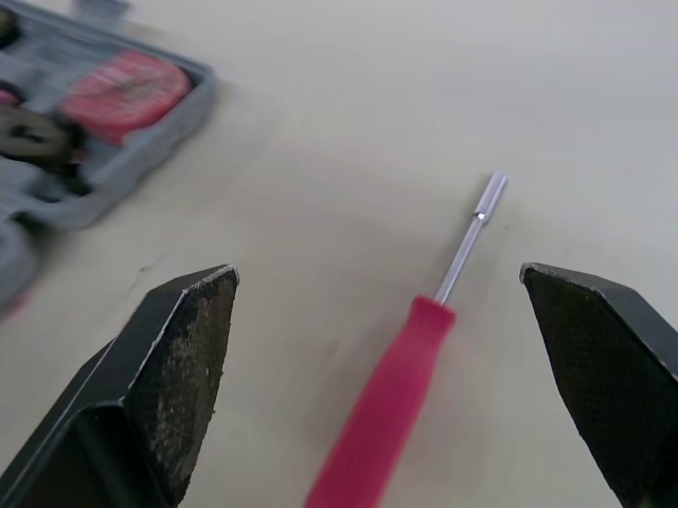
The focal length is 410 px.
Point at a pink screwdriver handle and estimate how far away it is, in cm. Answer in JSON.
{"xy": [425, 327], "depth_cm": 16.1}
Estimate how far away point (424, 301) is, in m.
0.17
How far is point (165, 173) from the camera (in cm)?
21.2
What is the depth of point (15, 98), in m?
0.23
